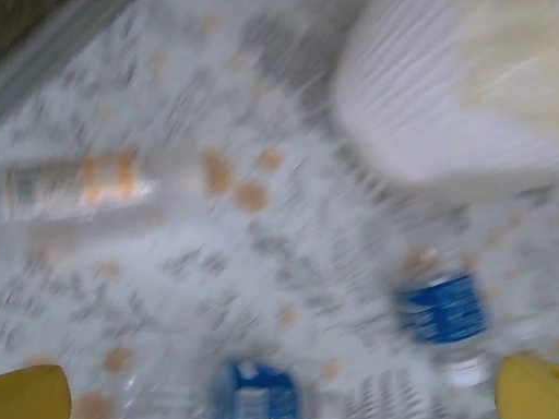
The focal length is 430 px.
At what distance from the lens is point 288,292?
14.06 inches

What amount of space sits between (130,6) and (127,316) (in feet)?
0.873

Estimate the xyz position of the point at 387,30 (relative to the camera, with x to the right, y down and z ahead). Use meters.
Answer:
(0.077, -0.128, 0.308)

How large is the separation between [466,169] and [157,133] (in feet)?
0.809

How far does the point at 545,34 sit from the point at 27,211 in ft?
0.966

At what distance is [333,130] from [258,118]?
7.4 centimetres

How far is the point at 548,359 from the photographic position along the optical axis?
1.405 ft

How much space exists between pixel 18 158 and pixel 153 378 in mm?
193

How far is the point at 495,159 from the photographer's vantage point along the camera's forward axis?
0.297 meters

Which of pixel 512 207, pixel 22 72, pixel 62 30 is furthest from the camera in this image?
pixel 512 207

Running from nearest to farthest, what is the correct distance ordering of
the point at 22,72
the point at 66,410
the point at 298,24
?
the point at 66,410
the point at 22,72
the point at 298,24

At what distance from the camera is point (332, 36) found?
1.435 feet

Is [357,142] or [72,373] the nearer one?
[72,373]

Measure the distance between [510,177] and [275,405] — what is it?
0.756 ft

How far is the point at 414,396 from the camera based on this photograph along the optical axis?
1.218ft

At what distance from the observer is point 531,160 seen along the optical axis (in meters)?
0.281

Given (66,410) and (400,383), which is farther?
(400,383)

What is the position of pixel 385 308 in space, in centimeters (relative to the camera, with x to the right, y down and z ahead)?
(9.6, 9.0, 38.3)

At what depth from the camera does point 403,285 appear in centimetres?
39.4

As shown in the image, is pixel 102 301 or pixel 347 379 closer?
pixel 102 301

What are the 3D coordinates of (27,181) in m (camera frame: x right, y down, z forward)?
(-0.159, -0.018, 0.264)

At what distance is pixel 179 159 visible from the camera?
355 millimetres

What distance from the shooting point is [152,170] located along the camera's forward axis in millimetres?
346
